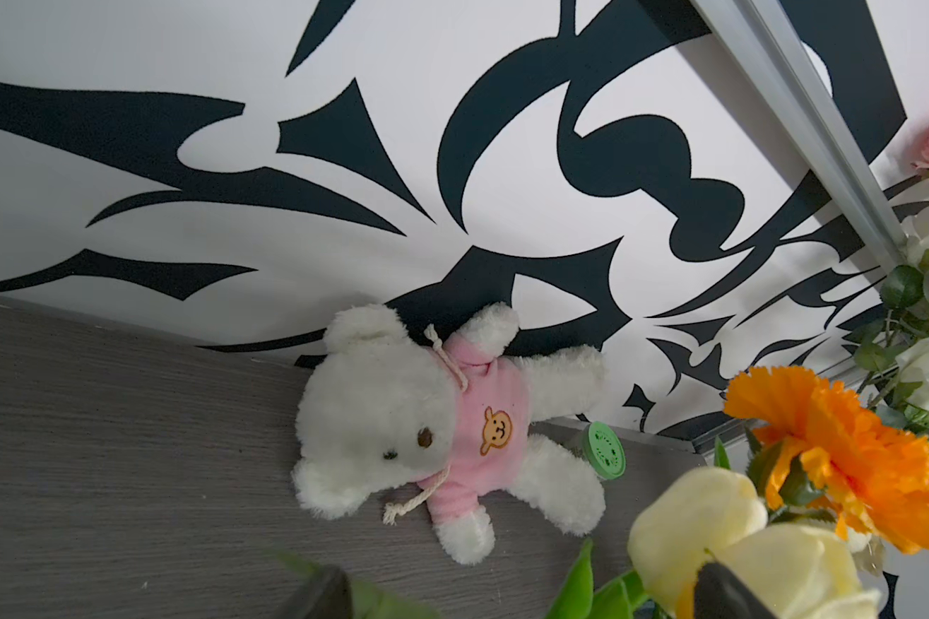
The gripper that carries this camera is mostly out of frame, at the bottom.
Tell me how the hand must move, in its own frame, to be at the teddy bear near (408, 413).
Left: 0.076 m, down: 0.122 m, forward: 0.220 m.
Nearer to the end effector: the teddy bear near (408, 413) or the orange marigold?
The orange marigold.
